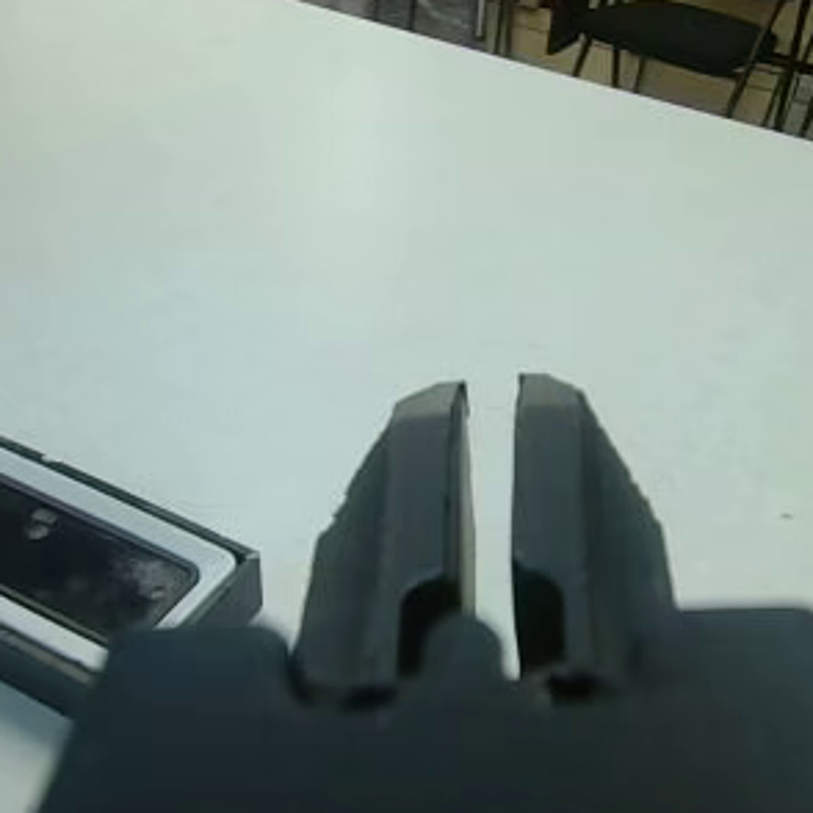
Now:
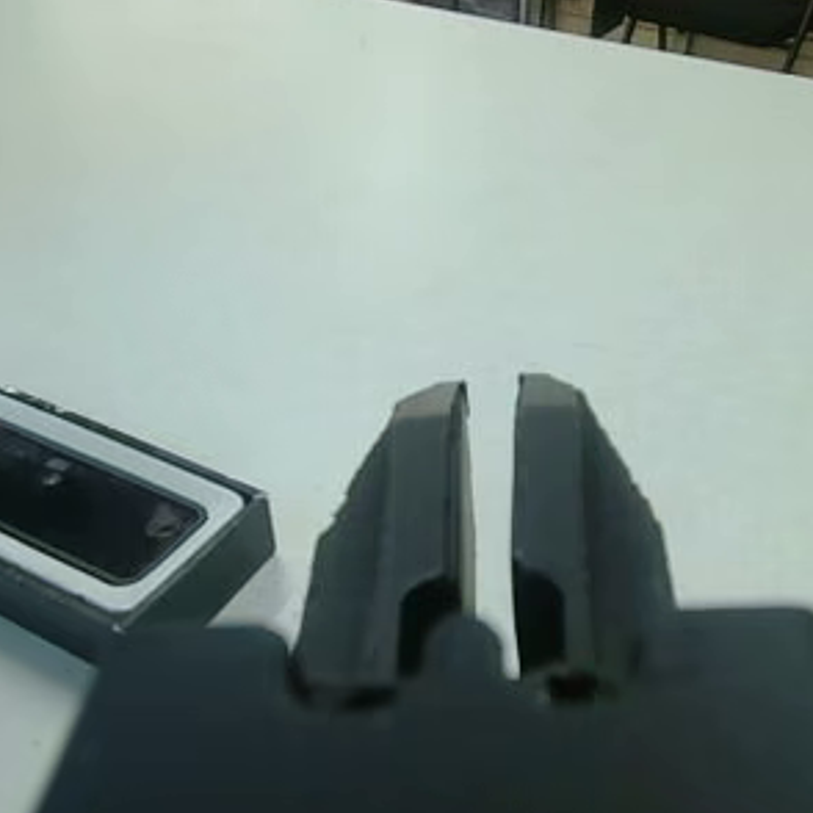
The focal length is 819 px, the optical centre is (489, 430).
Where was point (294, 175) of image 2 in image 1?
[267, 203]
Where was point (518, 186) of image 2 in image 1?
[490, 226]
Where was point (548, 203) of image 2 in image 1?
[520, 245]
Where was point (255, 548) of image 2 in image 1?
[247, 605]
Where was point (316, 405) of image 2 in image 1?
[297, 452]
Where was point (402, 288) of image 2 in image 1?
[379, 330]
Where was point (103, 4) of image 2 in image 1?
[64, 1]
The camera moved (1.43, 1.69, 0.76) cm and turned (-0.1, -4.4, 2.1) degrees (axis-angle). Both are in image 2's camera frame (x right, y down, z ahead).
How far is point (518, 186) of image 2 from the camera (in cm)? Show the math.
Same point in image 1: (490, 226)
Lens distortion: small
Corrected for the turn = (490, 226) rotated by (0.1, 4.4, -2.1) degrees = (545, 223)
Shift in y = 223 - 186 = 37 px
Pixels from centre = 223 - 430 = -207 px
Depth = (focal length · move down - pixels from centre · move ahead) / shift = (819 · 1.69 - (-207) · 0.76) / 37 = (1384.11 - (-157.32)) / 37 = 1541.43 / 37 = 41.7 cm
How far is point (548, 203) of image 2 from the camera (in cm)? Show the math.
Same point in image 1: (520, 245)
Lens distortion: small
Corrected for the turn = (520, 245) rotated by (0.1, 4.4, -2.1) degrees = (576, 240)
Shift in y = 240 - 203 = 37 px
Pixels from centre = 240 - 430 = -190 px
Depth = (focal length · move down - pixels from centre · move ahead) / shift = (819 · 1.69 - (-190) · 0.76) / 37 = (1384.11 - (-144.4)) / 37 = 1528.51 / 37 = 41.3 cm
